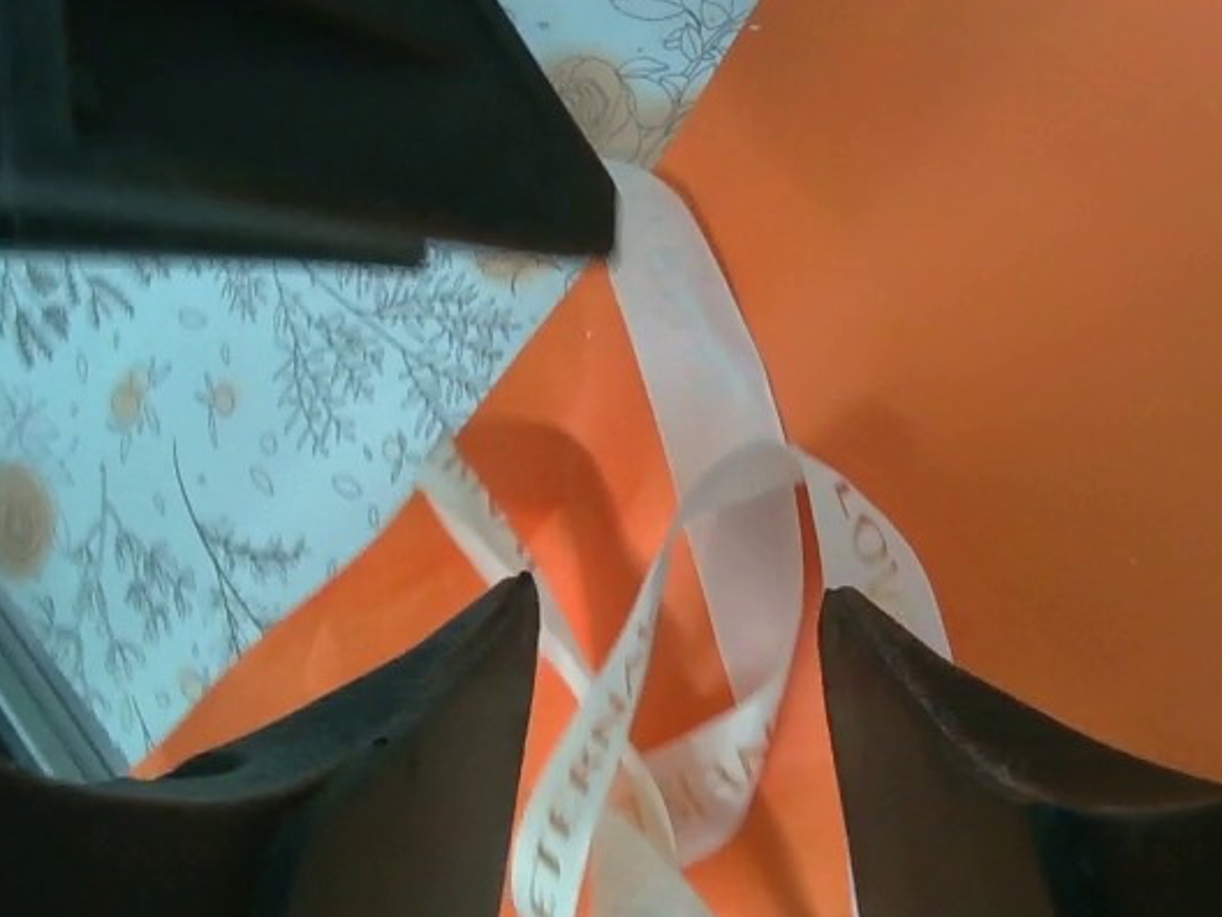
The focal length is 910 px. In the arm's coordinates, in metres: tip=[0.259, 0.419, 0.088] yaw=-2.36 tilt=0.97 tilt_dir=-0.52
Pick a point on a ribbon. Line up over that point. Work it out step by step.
Ribbon: pixel (614, 825)
Spot straight below the gripper: (752, 591)
Offset right in the image: about -0.021 m
Offset up in the image: about -0.044 m
Image right, in the arm's axes = (cos(yaw), sin(yaw)) = (cos(-2.36), sin(-2.36)) = (-0.710, -0.704)
Image up, in the arm's axes = (-sin(yaw), cos(yaw)) = (0.704, -0.710)
Move = offset right * image right + offset up * image up = -0.021 * (-0.710, -0.704) + (-0.044) * (0.704, -0.710) = (-0.016, 0.046) m
Goal = tip + move = (0.259, 0.419) + (-0.016, 0.046) = (0.243, 0.465) m
Distance to move = sqrt((-0.016)^2 + 0.046^2) = 0.049 m
Lined up already (within 0.02 m)? 0.049 >= 0.02, so no
